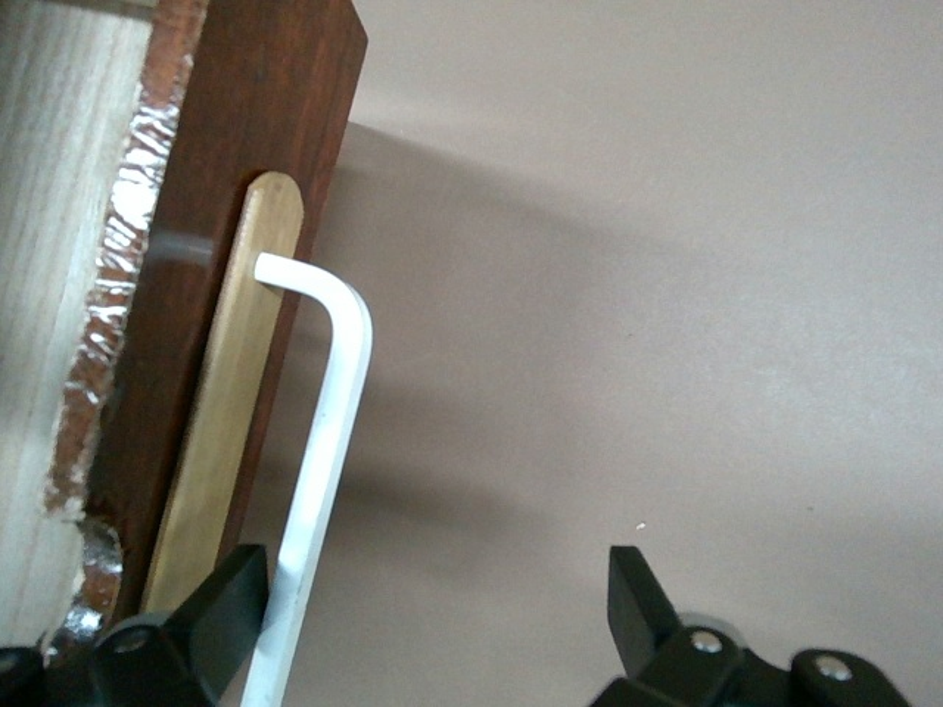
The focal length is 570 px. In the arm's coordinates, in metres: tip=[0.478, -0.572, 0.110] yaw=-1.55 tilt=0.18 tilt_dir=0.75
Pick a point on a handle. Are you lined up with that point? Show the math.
Handle: pixel (321, 442)
Going straight down, the gripper lands at: (485, 495)
Gap right in the picture ≈ -0.023 m
Gap up in the picture ≈ 0.040 m
Picture right, in the arm's axes = (cos(yaw), sin(yaw)) = (cos(-1.55), sin(-1.55)) = (0.021, -1.000)
Picture up, in the arm's axes = (-sin(yaw), cos(yaw)) = (1.000, 0.021)
Move = gap right * picture right + gap up * picture up = -0.023 * (0.021, -1.000) + 0.040 * (1.000, 0.021) = (0.040, 0.024) m
New position = tip + move = (0.478, -0.572) + (0.040, 0.024) = (0.518, -0.548) m
Distance to move = sqrt(0.040^2 + 0.024^2) = 0.047 m
Lined up (within 0.02 m)? 0.047 >= 0.02, so no
